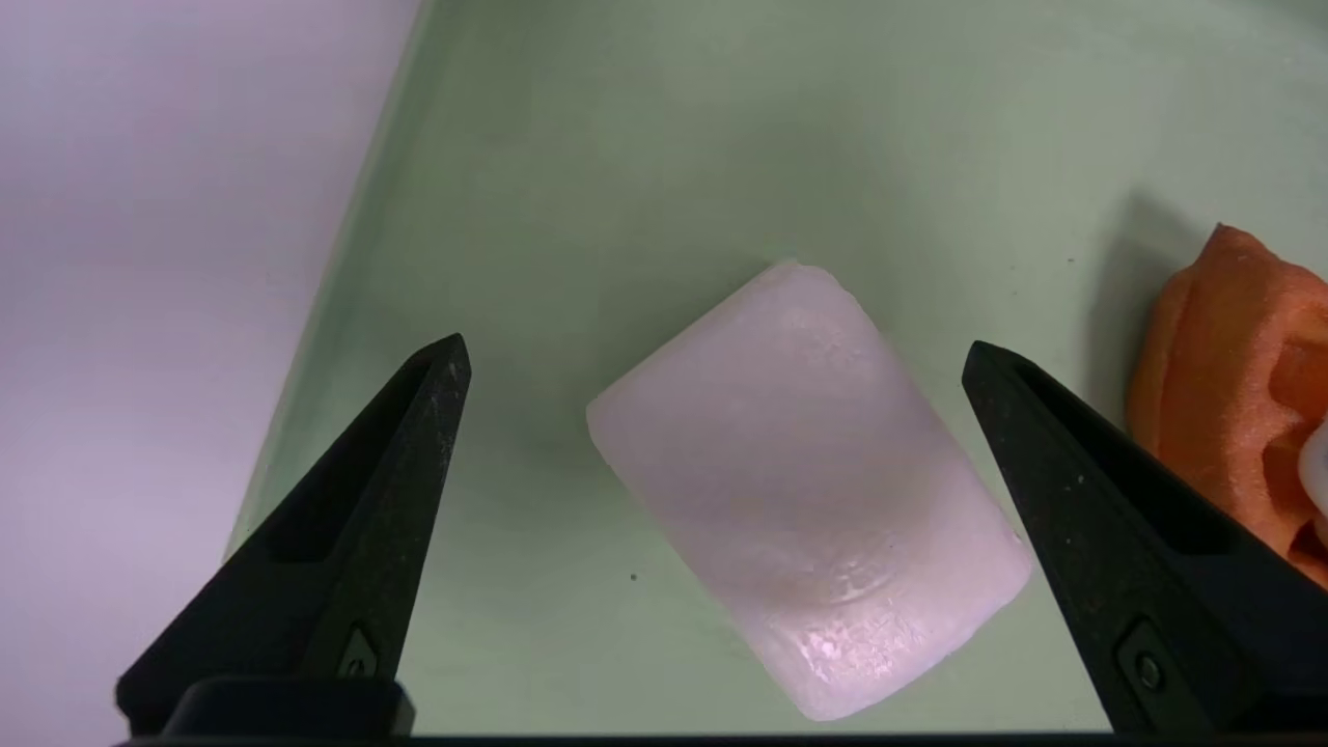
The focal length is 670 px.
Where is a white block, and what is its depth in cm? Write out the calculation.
Pixel: (776, 444)
Edge pixels: (690, 327), (941, 658)
Span in pixels = sqrt((941 - 690)**2 + (658 - 327)**2) = 415 px
Real span ~ 8.7 cm
Distance from the camera = focal length * real span / span in pixels = 670 * 8.7 / 415 = 14.0 cm
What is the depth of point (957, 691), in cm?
16.7
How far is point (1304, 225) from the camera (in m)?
0.16
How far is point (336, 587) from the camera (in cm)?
7.0
